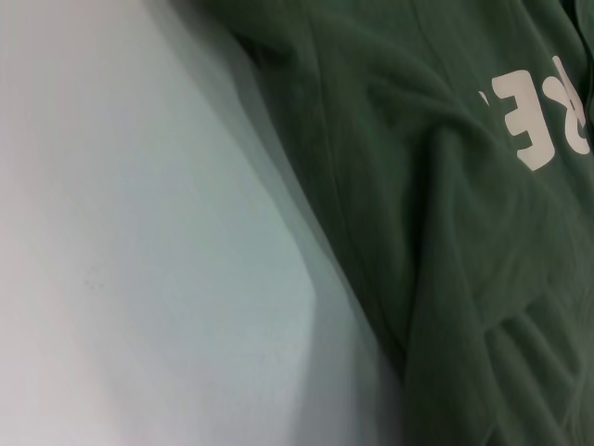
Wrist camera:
For this photo, is the spot at x=124, y=74 or the spot at x=522, y=173 closer to the camera?
Answer:
The spot at x=124, y=74
I wonder if the spot at x=296, y=363 is further away from the camera than the spot at x=43, y=124. (yes/no)
Answer:
Yes
How far apart, point to point, are the spot at x=296, y=363 and the spot at x=184, y=98? (Unit: cm)
Answer:
About 9.1 centimeters
